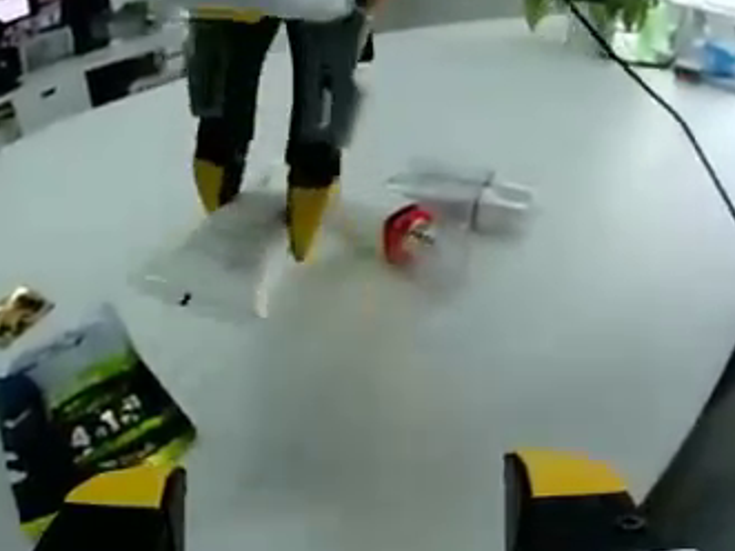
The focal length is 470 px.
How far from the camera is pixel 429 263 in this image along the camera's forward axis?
0.34 m

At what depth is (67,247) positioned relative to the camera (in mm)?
398

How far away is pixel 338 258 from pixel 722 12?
2.31m

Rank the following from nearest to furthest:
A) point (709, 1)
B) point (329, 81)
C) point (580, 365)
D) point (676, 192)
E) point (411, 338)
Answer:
point (329, 81) < point (580, 365) < point (411, 338) < point (676, 192) < point (709, 1)

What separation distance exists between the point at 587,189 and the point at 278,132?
393 mm

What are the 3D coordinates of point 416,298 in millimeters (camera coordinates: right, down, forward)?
(32, 15, 307)

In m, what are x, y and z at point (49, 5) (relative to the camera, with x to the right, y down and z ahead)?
(-3.226, -2.705, 3.399)

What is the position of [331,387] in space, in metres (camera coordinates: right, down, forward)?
(-0.019, 0.061, 0.252)

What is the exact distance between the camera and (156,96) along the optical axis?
0.90 metres

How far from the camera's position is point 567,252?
13.22 inches

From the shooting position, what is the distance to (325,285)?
32.5cm

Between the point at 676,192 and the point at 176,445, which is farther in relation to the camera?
the point at 676,192

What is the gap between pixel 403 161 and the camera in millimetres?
488

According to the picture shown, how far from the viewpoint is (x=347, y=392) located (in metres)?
0.25

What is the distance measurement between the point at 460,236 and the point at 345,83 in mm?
196

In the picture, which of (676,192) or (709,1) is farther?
(709,1)

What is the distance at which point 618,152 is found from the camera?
48.3cm

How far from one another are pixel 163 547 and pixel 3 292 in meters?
0.40

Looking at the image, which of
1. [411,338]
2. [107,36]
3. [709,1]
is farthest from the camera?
[107,36]

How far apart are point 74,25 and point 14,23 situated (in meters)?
1.43

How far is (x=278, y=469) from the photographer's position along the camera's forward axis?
211 millimetres

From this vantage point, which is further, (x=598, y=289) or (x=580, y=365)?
(x=598, y=289)

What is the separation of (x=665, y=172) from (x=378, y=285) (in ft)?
1.18
